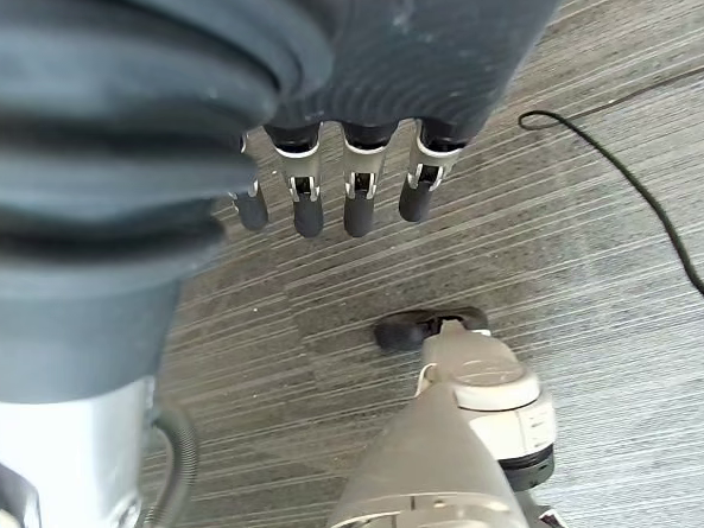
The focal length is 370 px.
So how far away from us is the spot at 336,273 in this picture, in cm? Leave out the unit. -> 66.9
The spot at 228,511 or the spot at 374,91: which one is nearer the camera? -> spot at 374,91
How far back from the lens is the spot at 527,312, in cm? Leave out the unit. -> 61.9
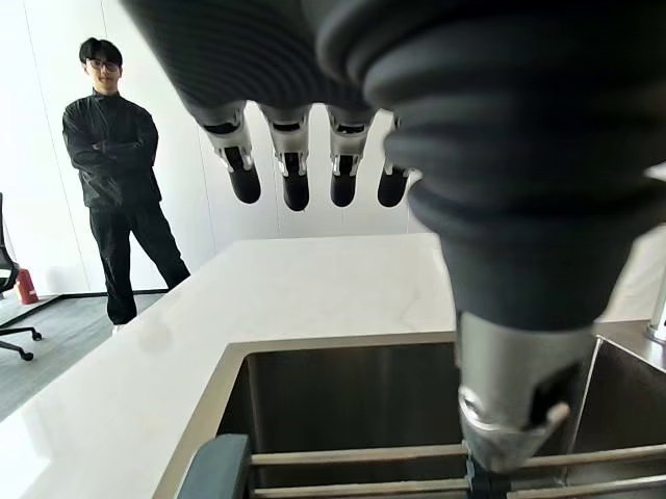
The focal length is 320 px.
So how far away from us is the spot at 290,153 in this picture, in cm? Leave out the unit. -> 15.8
The spot at 573,318 or the spot at 179,475: which one is nearer the camera? -> spot at 573,318
How far back from the lens is the spot at 378,312, in cm? Leave out the unit. -> 42.8
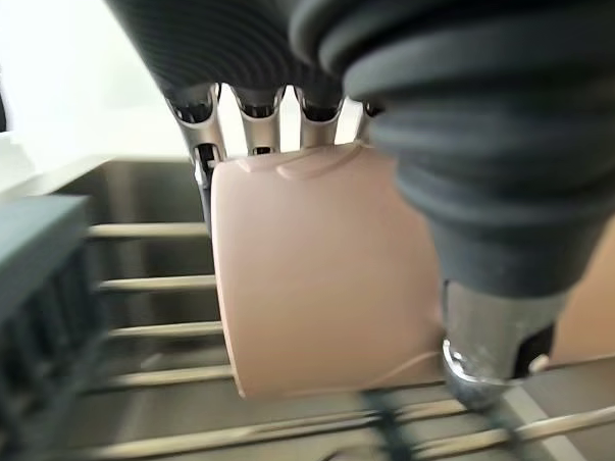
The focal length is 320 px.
So how far away from us is the spot at 262,275 in this picture, in cm? Leave out the unit. -> 8.2
The spot at 277,379 or the spot at 447,84: which one is nearer the camera? -> spot at 447,84
How far back from the lens is the spot at 286,176, in cm? Leave out the unit. -> 9.8
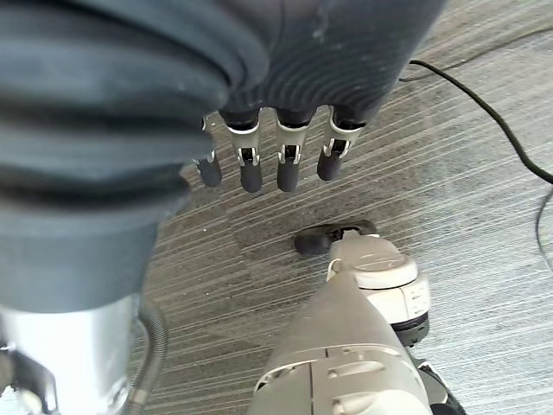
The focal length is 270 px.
So how far away from us is the spot at 539,181 in this picture, in cm? Leave out the unit. -> 52.6
The spot at 499,265 or the spot at 420,281: which one is nearer the camera? -> spot at 420,281
How far back from the lens is the spot at 298,82, in cm? Leave out the unit. -> 8.3
